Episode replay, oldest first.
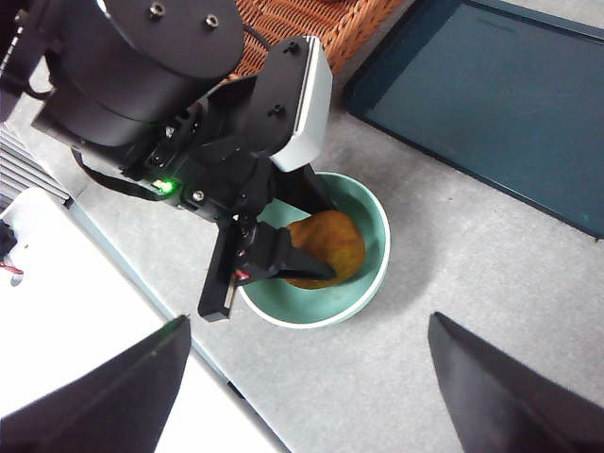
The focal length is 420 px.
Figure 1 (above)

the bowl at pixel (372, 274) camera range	31.3cm
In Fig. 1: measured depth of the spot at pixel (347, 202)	33.2cm
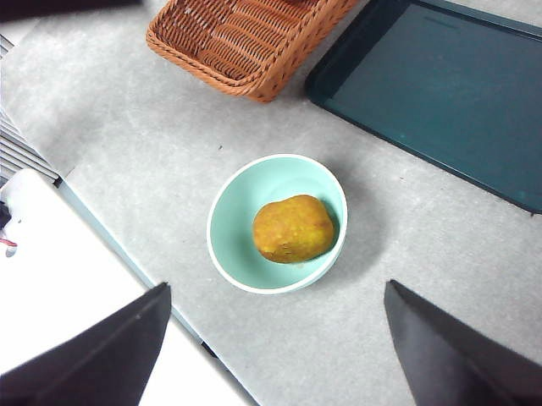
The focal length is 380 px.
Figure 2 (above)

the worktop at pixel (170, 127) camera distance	45.9cm
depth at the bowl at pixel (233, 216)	34.9cm
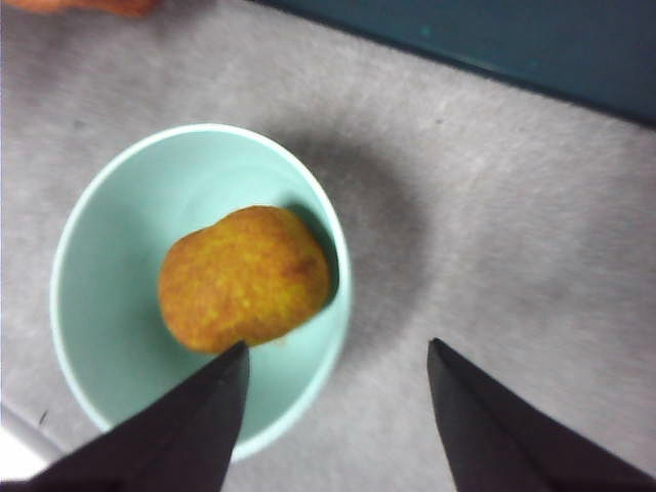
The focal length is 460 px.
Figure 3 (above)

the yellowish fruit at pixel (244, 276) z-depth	17.1cm
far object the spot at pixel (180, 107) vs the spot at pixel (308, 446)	the spot at pixel (180, 107)
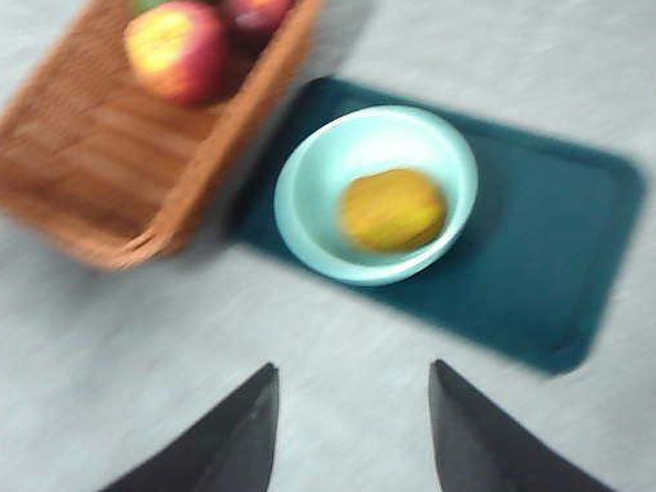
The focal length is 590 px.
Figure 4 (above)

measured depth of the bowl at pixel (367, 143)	40.7cm
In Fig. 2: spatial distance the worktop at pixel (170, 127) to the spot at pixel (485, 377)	43.9cm
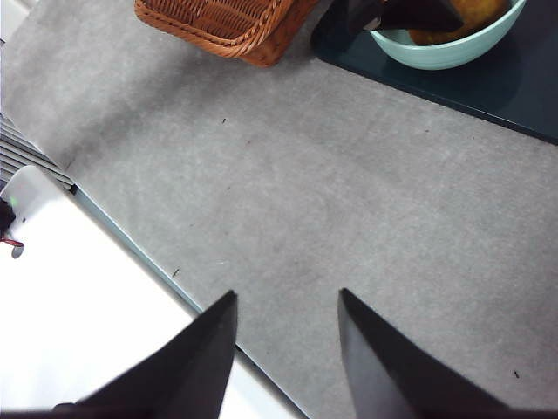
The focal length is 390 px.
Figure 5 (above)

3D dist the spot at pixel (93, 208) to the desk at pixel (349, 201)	28.6cm
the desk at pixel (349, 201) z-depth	31.6cm
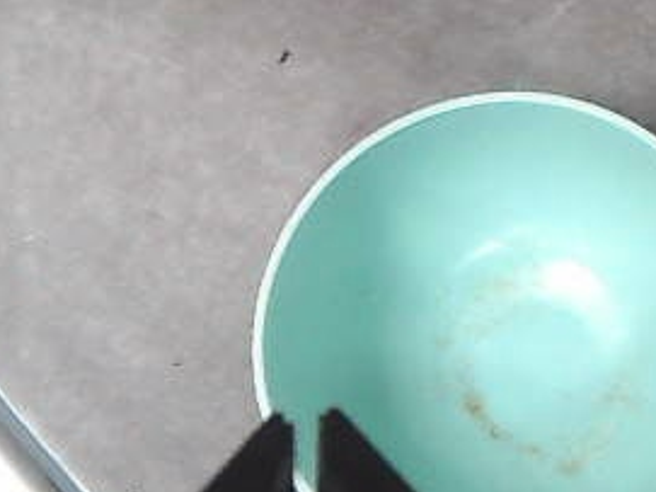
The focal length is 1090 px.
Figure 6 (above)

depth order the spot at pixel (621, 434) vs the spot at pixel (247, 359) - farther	the spot at pixel (247, 359)
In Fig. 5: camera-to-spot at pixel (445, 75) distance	31.6cm
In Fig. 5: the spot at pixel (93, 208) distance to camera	43.2cm
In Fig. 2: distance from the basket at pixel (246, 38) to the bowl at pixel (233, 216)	23.8cm
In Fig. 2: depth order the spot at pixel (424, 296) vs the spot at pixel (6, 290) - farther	the spot at pixel (6, 290)
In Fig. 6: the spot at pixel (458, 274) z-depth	31.8cm
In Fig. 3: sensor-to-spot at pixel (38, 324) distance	24.8cm
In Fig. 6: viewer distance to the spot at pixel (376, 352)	31.2cm
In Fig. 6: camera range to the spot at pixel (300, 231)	29.2cm
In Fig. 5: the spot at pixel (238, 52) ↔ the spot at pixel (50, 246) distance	29.7cm
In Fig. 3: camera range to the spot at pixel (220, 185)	20.4cm
